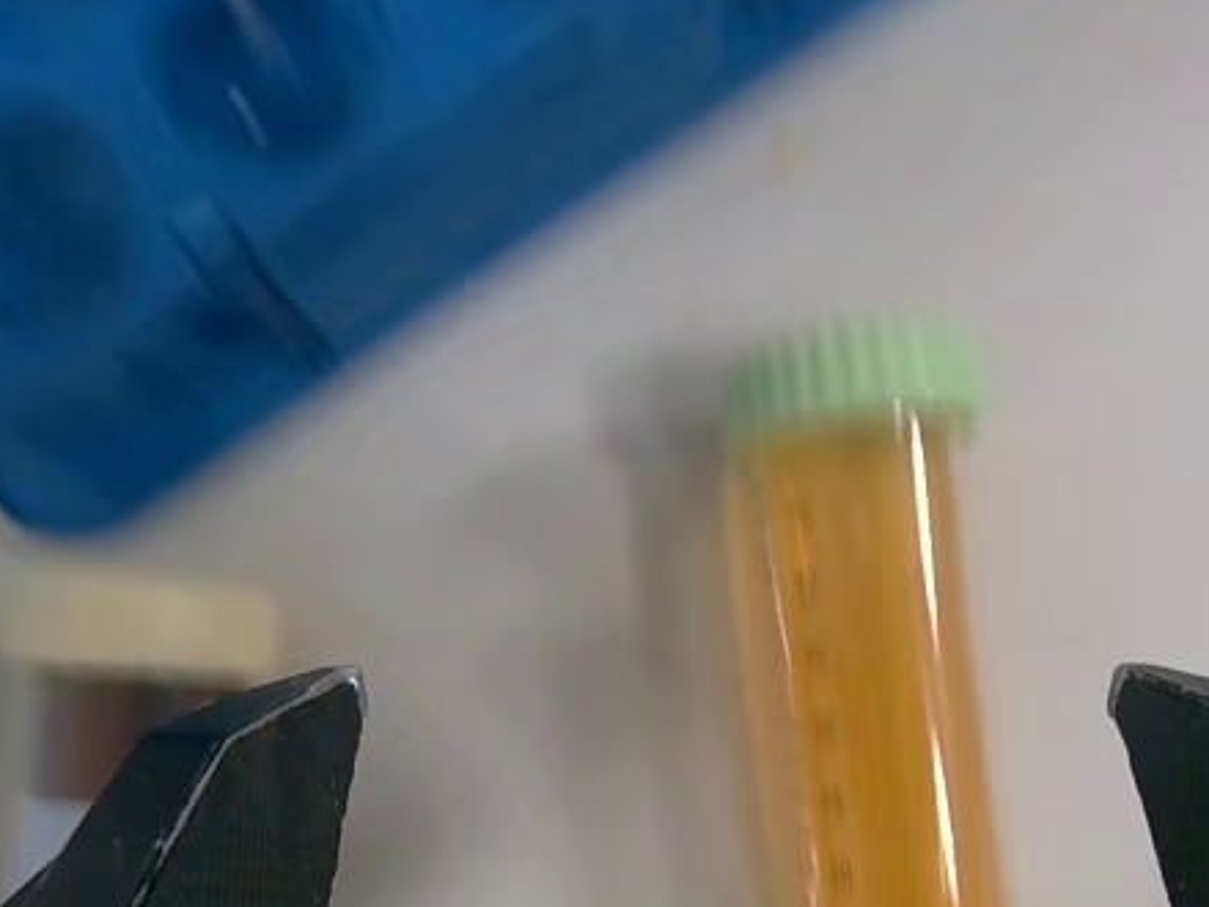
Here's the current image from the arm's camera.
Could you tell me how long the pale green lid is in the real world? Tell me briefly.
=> I'd say 32 mm.
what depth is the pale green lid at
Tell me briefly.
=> It's roughly 138 mm from the lens.
